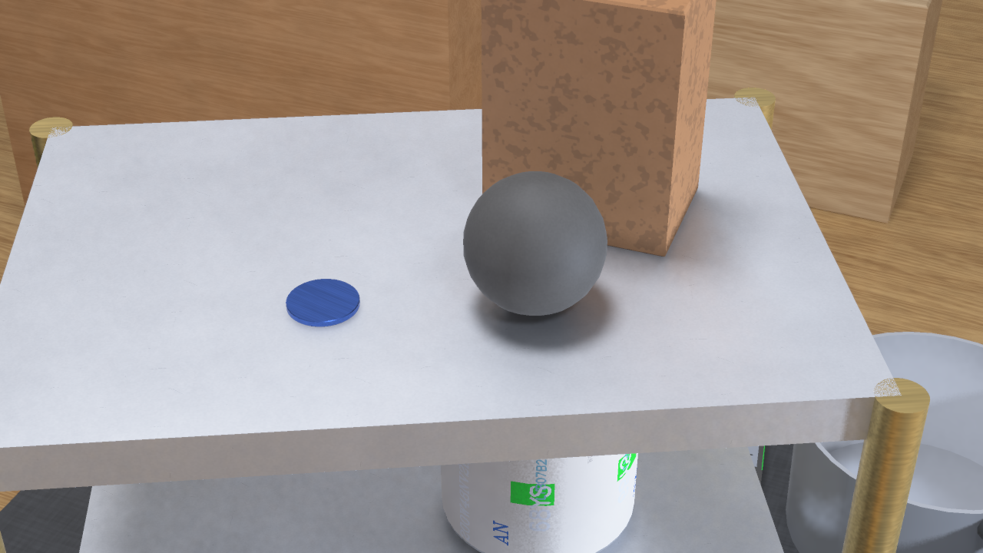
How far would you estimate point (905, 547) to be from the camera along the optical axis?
2.795 feet

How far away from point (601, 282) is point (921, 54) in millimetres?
1973

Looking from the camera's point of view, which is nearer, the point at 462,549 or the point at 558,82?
the point at 558,82

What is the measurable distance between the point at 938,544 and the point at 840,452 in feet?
0.535

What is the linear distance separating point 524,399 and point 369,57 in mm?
1416

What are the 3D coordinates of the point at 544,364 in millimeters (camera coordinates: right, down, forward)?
(15, 25, 418)

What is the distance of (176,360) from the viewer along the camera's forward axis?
42.0 cm

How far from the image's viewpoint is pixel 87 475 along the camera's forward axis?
1.306ft

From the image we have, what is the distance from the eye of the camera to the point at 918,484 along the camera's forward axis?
976 mm

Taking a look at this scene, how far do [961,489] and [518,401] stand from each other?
653mm

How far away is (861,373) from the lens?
16.33 inches

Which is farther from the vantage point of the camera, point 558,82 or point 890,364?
point 890,364

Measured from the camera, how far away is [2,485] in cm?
39.7

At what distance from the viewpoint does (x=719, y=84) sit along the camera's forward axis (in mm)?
2416

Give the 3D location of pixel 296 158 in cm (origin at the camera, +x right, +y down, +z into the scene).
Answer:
(-6.9, -4.2, 51.3)

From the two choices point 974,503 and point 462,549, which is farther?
point 974,503

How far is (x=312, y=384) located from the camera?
41.1 centimetres
